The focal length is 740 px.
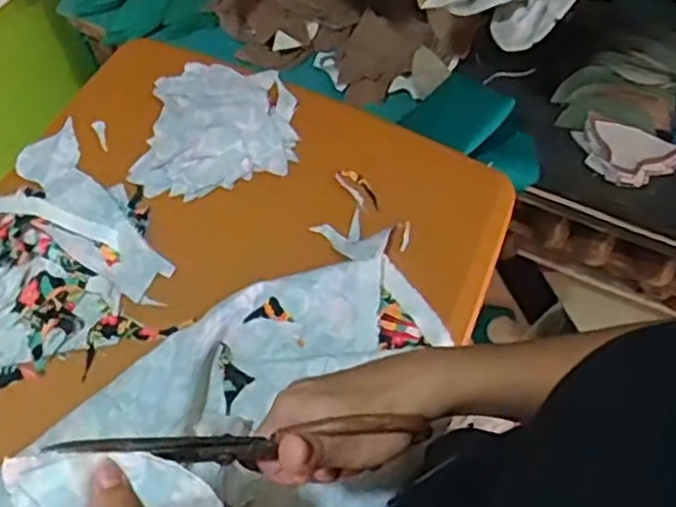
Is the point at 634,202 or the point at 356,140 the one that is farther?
the point at 634,202

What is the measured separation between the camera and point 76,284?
67.0cm

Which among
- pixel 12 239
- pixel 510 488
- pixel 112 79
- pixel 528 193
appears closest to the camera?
pixel 510 488

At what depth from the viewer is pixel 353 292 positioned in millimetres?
671

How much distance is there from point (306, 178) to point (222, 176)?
0.276 ft

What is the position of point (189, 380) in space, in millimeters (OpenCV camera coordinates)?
(-121, 101, 602)

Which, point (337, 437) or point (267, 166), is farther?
point (267, 166)

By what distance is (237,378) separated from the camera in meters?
0.63

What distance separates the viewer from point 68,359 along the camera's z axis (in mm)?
655

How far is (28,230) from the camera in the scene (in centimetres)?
69.5

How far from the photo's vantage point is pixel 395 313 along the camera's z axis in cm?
66.9

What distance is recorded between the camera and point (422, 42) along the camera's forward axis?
909 mm

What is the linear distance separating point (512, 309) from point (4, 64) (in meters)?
1.00

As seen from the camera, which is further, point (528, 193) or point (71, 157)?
point (528, 193)

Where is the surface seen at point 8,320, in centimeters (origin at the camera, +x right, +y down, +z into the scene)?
(-30.2, 6.1, 67.1)

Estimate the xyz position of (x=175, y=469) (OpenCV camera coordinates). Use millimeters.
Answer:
(-84, 109, 386)

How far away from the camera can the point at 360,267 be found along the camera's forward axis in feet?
2.23

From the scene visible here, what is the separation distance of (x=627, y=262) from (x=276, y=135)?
558 millimetres

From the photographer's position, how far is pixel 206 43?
0.93 metres

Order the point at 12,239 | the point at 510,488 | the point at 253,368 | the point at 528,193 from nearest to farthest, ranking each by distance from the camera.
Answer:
the point at 510,488
the point at 253,368
the point at 12,239
the point at 528,193

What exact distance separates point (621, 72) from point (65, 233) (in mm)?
625

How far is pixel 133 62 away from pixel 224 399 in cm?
39.6

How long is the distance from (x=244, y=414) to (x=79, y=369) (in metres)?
0.15
